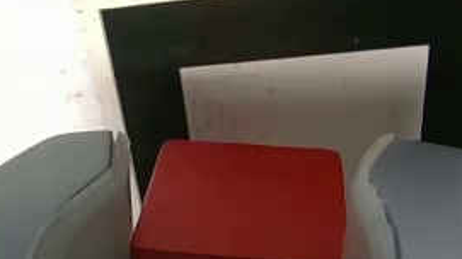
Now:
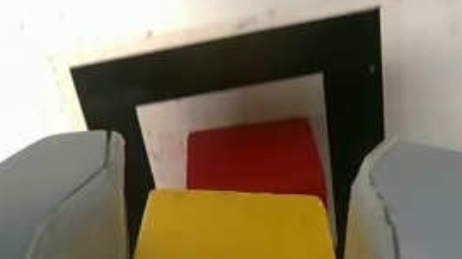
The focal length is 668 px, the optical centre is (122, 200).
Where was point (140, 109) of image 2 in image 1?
[185, 72]
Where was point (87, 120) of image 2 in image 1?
[117, 77]
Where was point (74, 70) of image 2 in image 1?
[105, 14]
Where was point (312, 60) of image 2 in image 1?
[419, 26]
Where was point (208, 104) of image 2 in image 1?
[274, 72]
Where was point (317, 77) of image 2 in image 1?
[421, 50]
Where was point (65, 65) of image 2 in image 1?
[95, 7]
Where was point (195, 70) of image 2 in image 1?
[263, 27]
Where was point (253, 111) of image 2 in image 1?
[330, 86]
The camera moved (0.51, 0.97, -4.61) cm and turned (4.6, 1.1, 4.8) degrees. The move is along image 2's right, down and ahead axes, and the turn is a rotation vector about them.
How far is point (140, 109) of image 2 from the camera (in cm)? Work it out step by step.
In image 1: (185, 72)
Lens distortion: small
With the camera's turn undone = (185, 72) rotated by (-4.6, -1.1, -4.8) degrees = (163, 123)
Disparity in x = 163 − 140 = 23 px
Pixels from centre = 163 − 122 = 41 px
Depth = (focal length × move right − pixels from centre × move ahead) / disparity = (668 × 0.51 − 41 × (-4.61)) / 23 = (340.68 − (-189.01)) / 23 = 529.69 / 23 = 23.0 cm
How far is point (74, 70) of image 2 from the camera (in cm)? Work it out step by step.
In image 1: (105, 14)
Lens distortion: small
With the camera's turn undone = (105, 14) rotated by (-4.6, -1.1, -4.8) degrees = (80, 73)
Disparity in x = 80 − 74 = 6 px, too small to triangulate
Depth by eye ≈ 21.8 cm
